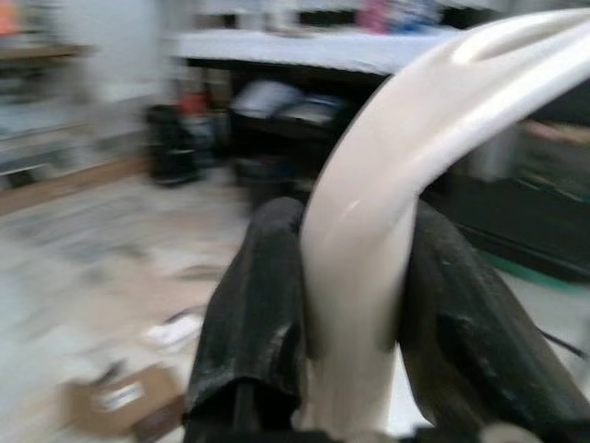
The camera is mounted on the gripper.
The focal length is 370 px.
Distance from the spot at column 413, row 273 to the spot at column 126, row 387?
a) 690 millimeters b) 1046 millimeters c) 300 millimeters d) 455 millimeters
b
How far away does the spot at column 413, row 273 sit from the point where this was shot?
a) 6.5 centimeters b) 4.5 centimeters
a
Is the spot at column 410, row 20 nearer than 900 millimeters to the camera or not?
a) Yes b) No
b
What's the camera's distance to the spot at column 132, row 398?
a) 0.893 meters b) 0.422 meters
a
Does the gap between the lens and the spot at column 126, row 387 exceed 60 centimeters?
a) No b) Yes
b
